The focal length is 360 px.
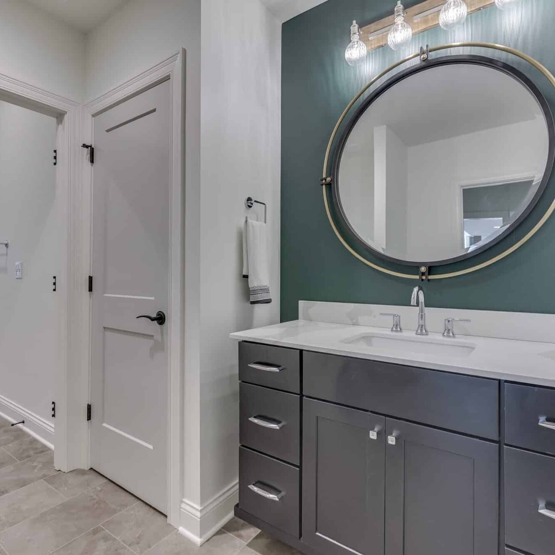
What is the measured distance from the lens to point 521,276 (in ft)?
4.54

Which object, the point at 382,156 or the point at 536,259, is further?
the point at 382,156

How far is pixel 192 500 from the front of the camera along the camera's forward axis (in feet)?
5.13

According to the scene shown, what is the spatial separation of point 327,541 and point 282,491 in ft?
0.72

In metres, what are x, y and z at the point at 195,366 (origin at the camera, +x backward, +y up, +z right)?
(-1.55, -0.39, -0.36)

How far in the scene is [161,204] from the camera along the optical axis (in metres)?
1.70

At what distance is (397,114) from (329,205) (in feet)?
1.73

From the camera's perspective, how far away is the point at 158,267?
5.66 ft

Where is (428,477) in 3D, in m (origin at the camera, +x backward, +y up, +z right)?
(-1.05, -0.59, 0.44)

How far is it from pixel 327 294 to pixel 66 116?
179 cm

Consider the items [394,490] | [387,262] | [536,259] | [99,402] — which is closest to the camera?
[394,490]

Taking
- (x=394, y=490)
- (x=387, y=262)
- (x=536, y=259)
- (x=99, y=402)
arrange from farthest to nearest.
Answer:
(x=99, y=402) > (x=387, y=262) > (x=536, y=259) > (x=394, y=490)

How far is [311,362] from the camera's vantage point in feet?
4.23

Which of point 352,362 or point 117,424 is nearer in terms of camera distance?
point 352,362

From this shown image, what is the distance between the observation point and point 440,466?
103 centimetres

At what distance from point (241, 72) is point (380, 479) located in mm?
1855

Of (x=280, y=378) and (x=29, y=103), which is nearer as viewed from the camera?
(x=280, y=378)

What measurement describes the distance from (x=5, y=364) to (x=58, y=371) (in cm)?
117

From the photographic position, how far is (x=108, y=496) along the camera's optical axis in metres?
1.83

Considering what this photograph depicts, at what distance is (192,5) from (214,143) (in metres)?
0.60

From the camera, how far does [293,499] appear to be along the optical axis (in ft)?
4.39

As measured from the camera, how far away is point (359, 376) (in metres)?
1.18

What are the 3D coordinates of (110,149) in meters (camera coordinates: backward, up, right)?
(-1.97, 0.71, -0.92)
